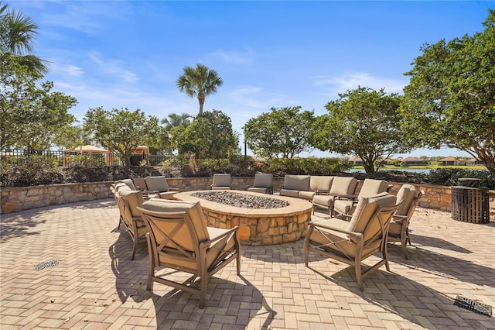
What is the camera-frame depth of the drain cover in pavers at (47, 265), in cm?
348.4
